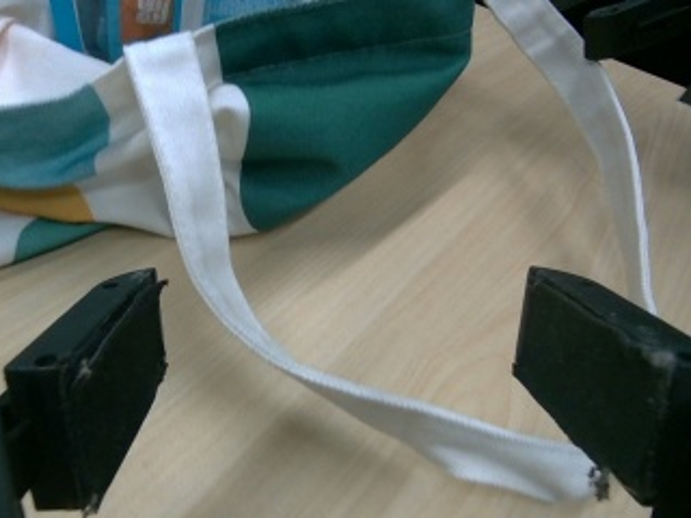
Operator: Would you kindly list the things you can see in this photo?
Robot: Multicoloured fabric bag, strap, gripper jaws, tabletop
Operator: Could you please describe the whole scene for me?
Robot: A fabric item that looks like a tote bag, patterned in green, teal, white and mustard, lies on a light wood-grain surface. A long white strap curves down from it towards the lower right. Dark gripper jaws are visible on the left and right sides of the view.
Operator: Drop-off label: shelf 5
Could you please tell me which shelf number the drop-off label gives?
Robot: The drop-off label gives shelf 5.
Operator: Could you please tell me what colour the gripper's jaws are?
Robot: Black
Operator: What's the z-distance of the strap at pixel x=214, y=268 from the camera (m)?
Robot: 0.143 m
